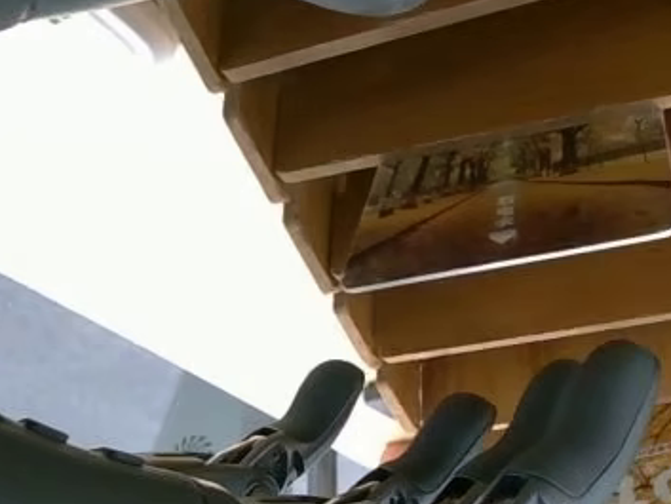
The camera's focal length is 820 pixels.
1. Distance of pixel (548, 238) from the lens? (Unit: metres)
roughly 0.112 metres
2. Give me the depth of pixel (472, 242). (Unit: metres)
roughly 0.118 metres
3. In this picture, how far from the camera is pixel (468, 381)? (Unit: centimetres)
roughly 19.2 centimetres
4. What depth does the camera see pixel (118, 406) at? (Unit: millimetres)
roughly 2081 millimetres
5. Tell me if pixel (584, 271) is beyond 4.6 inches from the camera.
yes
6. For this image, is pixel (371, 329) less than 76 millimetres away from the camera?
no
